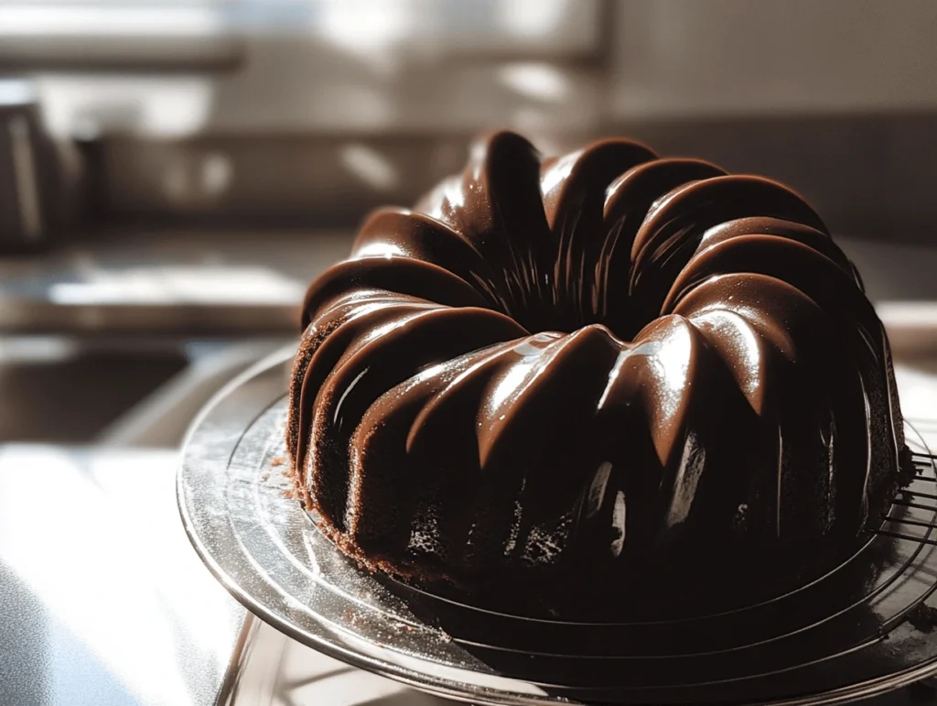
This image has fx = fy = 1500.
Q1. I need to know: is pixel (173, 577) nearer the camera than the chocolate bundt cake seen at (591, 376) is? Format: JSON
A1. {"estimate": false}

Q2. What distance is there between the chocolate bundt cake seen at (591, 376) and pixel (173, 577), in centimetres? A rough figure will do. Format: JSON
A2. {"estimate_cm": 24}

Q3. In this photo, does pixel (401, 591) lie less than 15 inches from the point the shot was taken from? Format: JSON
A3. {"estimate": false}

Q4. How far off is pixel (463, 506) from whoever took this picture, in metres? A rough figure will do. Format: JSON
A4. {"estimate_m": 0.59}

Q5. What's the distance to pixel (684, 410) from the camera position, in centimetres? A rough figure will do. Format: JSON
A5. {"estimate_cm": 58}

